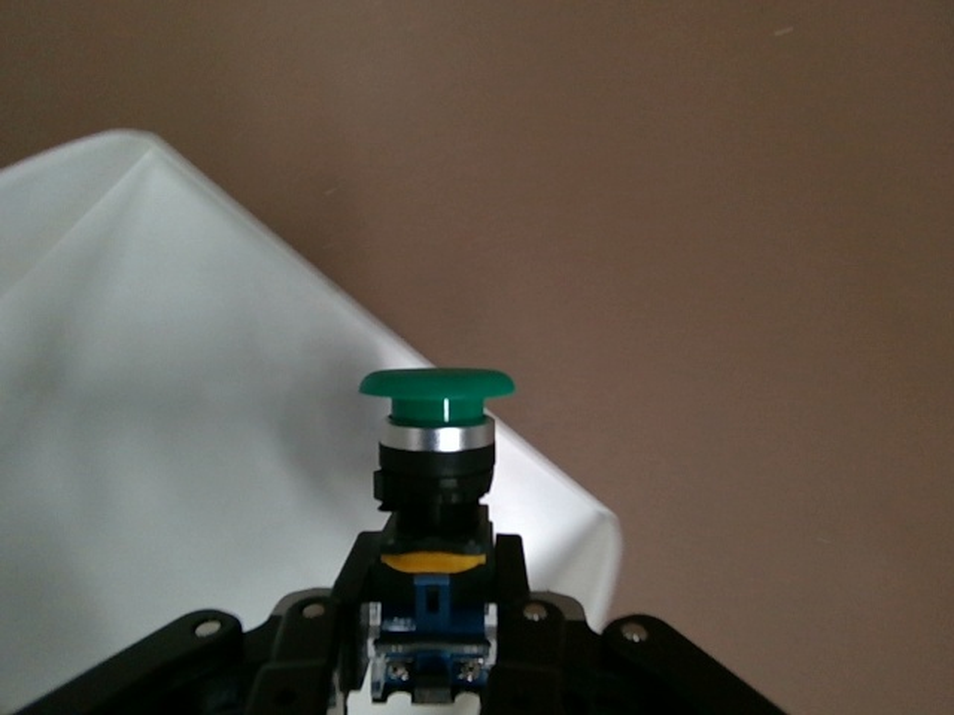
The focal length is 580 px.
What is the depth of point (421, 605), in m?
0.123
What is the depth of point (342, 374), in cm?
24.5
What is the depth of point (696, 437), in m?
0.340
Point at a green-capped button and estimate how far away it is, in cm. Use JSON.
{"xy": [428, 395], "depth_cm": 13.5}
